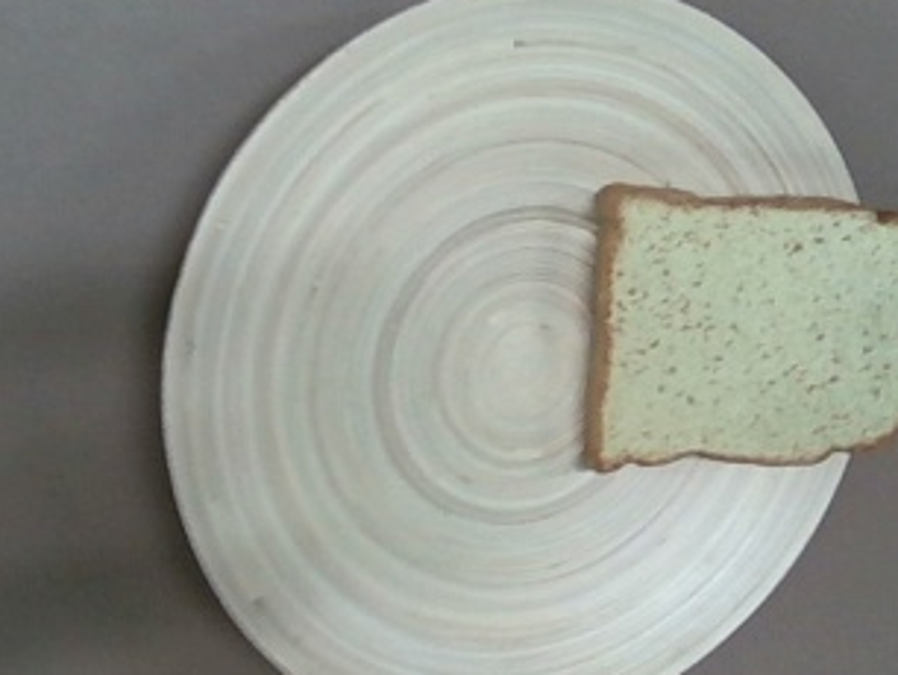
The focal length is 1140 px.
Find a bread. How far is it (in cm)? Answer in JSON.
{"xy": [764, 327], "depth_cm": 45.7}
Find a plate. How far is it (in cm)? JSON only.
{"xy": [403, 529], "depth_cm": 46.2}
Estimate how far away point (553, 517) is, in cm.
48.8
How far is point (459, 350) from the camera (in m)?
0.454
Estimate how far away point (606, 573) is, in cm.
49.7
